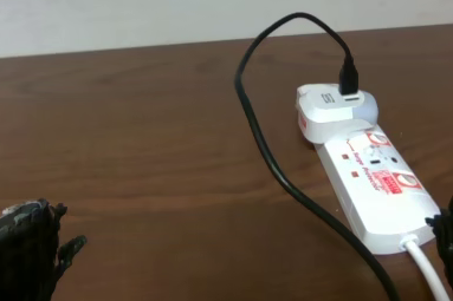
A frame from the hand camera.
Input: Is the white adapter at pixel [334, 110] neither right of the centre nor in the exact middle of the photo?
Output: no
Input: With the camera held level facing south, which way from centre lies the white adapter at pixel [334, 110], west or east?
Output: west
